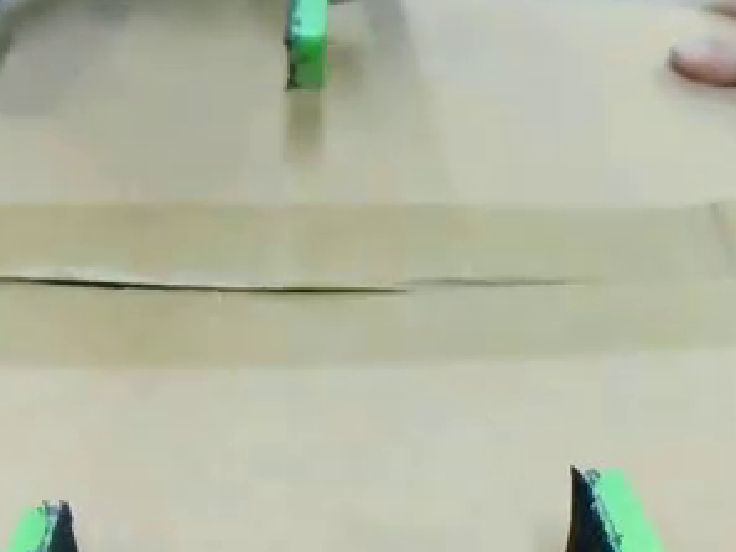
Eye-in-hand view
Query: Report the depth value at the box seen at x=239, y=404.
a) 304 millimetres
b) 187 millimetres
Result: b
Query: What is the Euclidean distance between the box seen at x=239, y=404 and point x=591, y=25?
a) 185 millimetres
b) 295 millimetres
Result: a
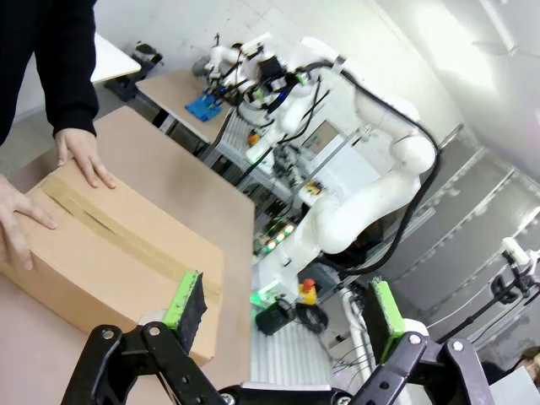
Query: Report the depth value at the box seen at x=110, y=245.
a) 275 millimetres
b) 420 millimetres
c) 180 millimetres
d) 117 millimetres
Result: b
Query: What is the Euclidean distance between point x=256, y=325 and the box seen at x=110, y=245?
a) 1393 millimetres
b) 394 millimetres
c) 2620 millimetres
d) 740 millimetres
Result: b
